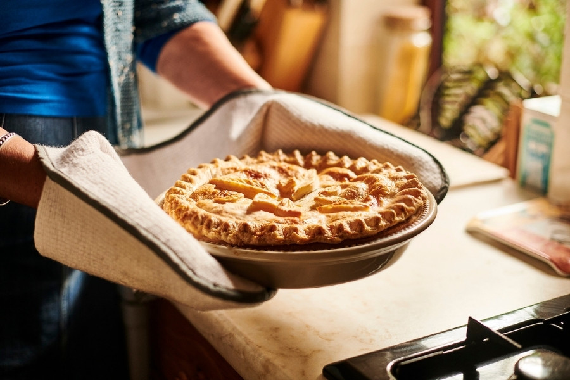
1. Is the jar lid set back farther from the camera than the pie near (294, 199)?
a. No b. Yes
b
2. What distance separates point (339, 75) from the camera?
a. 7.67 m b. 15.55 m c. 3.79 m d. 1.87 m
d
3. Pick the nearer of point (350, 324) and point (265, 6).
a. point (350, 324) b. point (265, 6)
a
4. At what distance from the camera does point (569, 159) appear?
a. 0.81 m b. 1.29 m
b
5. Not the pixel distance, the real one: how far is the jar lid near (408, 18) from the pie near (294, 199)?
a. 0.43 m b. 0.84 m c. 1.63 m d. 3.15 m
b
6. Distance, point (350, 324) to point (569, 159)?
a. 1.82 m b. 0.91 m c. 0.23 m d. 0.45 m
d
